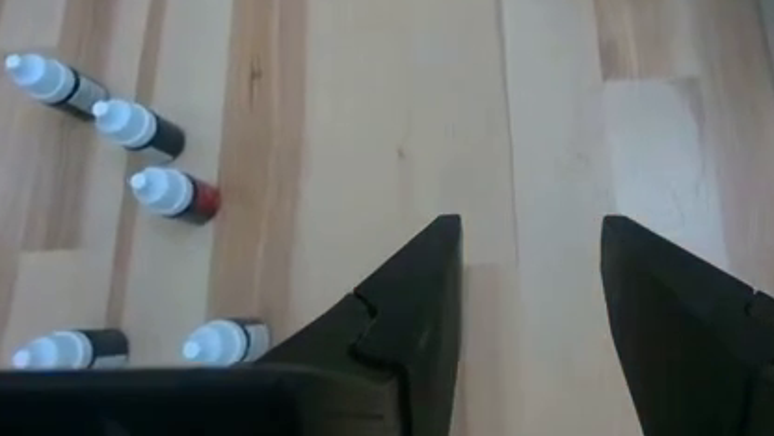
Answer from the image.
Operator: To make more packing room between the gripper and the white-capped bottle at (69, 351), which direction should the white-capped bottle at (69, 351) be pushed, as seen from the camera, right or left?
[A] right [B] left
Robot: [B] left
Operator: Suppose you stand behind the camera facing the same way. Which shoulder, left or right, is the tiny white cap at (127, 123) farther from?
[A] right [B] left
Robot: [A] right
Operator: Taking the top-left corner as the origin, which would have the minimum y pixel coordinate, the tiny white cap at (127, 123) or the white-capped bottle at (69, 351)?
[A] the white-capped bottle [B] the tiny white cap
Robot: [B] the tiny white cap
